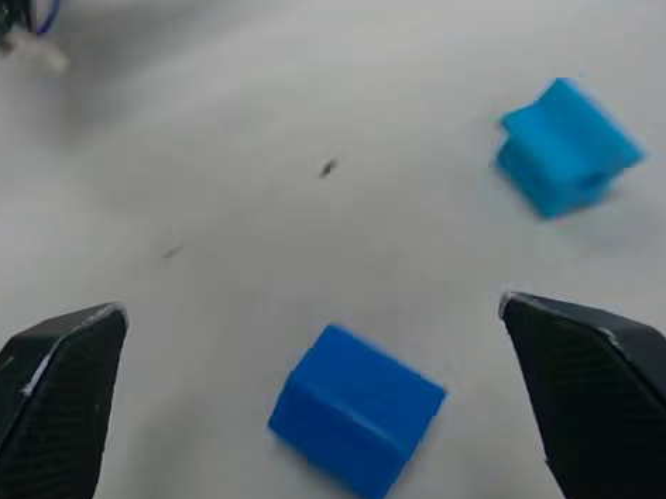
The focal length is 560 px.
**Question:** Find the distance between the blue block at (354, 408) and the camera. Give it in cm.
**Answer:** 11.3cm

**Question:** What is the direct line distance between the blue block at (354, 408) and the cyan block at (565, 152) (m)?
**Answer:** 0.112m

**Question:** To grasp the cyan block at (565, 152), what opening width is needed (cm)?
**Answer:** 3.9cm

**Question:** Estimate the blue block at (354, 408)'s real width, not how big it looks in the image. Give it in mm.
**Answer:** 29mm

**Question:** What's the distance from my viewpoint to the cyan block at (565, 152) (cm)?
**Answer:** 16.7cm

